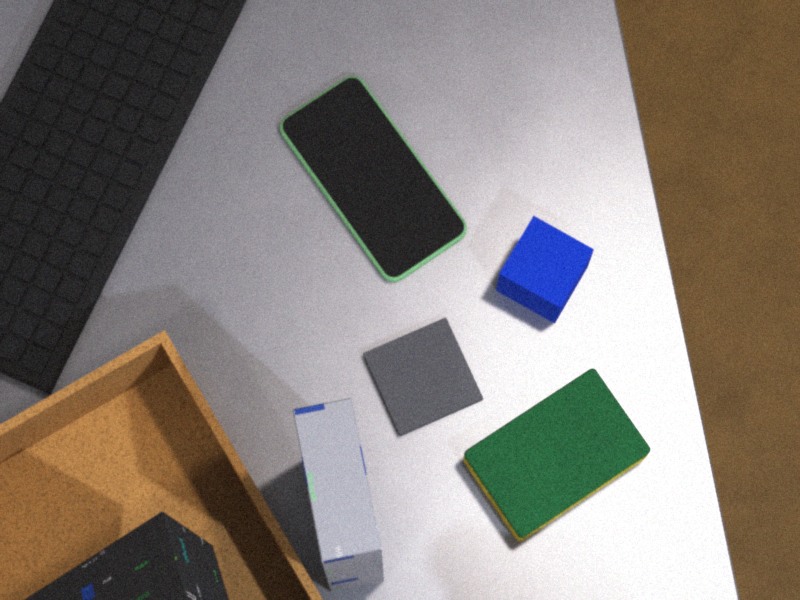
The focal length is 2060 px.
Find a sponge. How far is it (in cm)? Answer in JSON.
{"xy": [556, 454], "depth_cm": 144.8}
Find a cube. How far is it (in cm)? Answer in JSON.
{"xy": [544, 269], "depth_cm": 145.6}
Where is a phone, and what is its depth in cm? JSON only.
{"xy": [373, 178], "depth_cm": 151.5}
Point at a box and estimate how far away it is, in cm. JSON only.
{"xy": [339, 494], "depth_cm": 128.0}
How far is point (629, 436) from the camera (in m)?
1.45
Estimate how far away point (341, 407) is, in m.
1.29
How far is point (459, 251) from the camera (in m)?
1.51
